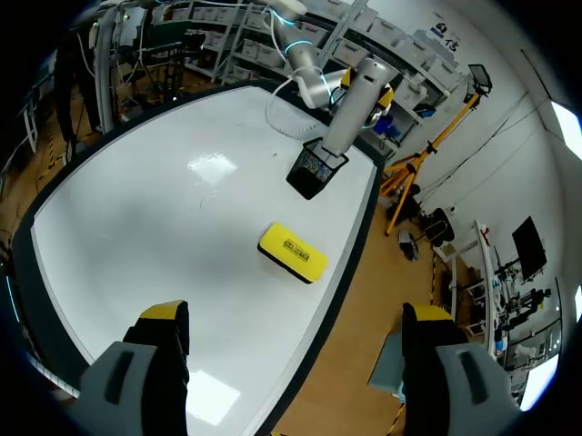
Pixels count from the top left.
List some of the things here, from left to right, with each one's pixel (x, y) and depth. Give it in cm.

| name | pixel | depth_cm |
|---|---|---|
| yellow whiteboard eraser | [306, 262] | 29.3 |
| metal storage shelf | [374, 139] | 195.2 |
| orange tripod | [405, 172] | 158.9 |

